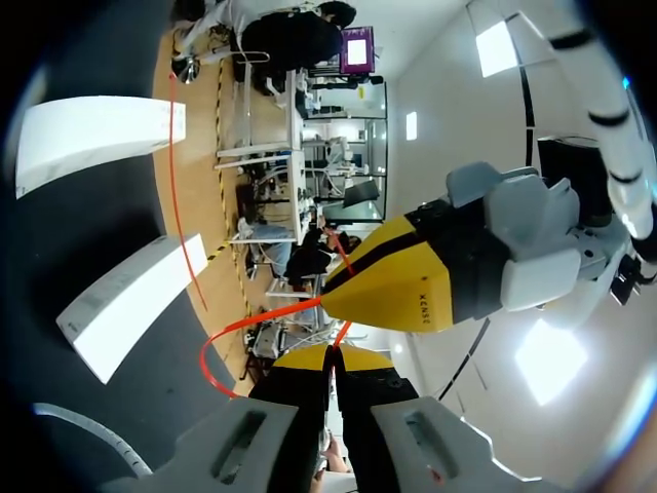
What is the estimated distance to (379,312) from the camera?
76mm

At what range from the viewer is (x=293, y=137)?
152.6 cm

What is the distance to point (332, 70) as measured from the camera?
2.082m

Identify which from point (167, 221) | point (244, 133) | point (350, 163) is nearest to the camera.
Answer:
point (167, 221)

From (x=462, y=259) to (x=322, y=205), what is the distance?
2.159 metres

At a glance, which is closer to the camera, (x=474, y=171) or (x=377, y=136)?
(x=474, y=171)

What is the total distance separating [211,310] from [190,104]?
1696 millimetres

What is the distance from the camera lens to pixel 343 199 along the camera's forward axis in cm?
211.4

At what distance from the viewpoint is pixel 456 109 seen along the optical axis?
2.101m

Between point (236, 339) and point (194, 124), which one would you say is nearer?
point (194, 124)

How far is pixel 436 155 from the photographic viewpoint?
117.17 inches

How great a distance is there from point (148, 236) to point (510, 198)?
470mm

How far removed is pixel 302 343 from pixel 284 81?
11.725ft

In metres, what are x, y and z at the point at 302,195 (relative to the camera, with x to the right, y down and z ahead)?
(-0.279, -0.492, 1.860)

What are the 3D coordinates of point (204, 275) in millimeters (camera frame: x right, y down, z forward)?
(-1050, 199, 1535)

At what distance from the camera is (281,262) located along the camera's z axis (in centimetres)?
222.0

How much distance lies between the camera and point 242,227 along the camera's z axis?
6.509 ft
